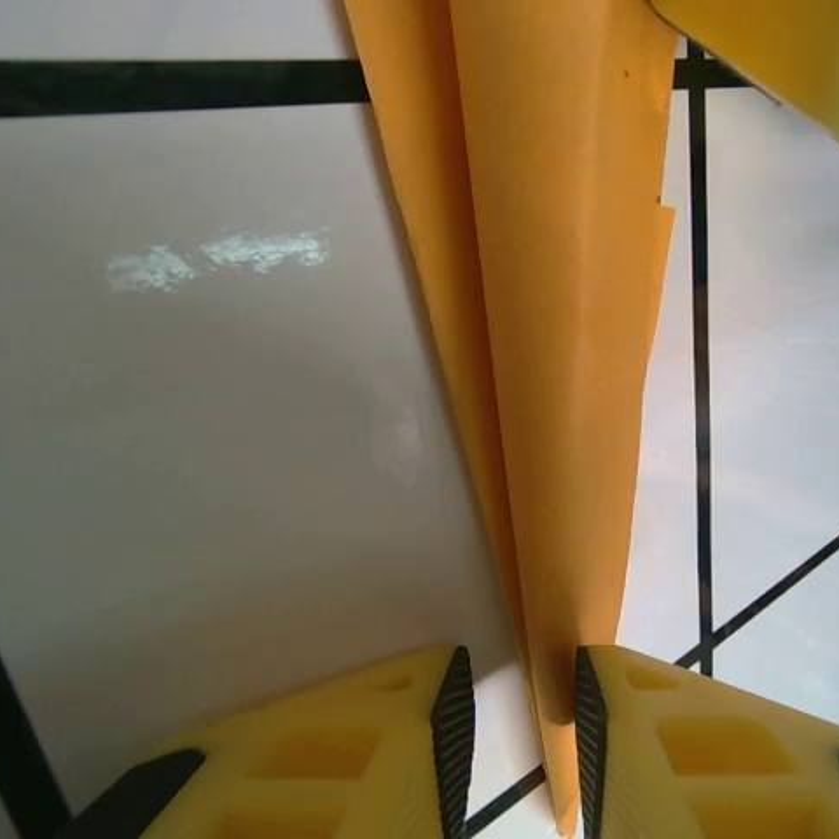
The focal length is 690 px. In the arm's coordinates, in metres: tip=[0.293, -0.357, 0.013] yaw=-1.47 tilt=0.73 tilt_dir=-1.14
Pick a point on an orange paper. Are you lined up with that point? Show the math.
Orange paper: pixel (523, 109)
Going straight down, the gripper lands at: (495, 657)
Offset right in the image ≈ -0.003 m
Offset up in the image ≈ 0.071 m
Image right, in the arm's axes = (cos(yaw), sin(yaw)) = (cos(-1.47), sin(-1.47)) = (0.101, -0.995)
Image up, in the arm's axes = (-sin(yaw), cos(yaw)) = (0.995, 0.101)
Move = offset right * image right + offset up * image up = -0.003 * (0.101, -0.995) + 0.071 * (0.995, 0.101) = (0.070, 0.010) m
Goal = tip + move = (0.293, -0.357) + (0.070, 0.010) = (0.363, -0.347) m
Distance to move = sqrt(0.070^2 + 0.010^2) = 0.071 m
Lined up (within 0.02 m)? 0.071 >= 0.02, so no
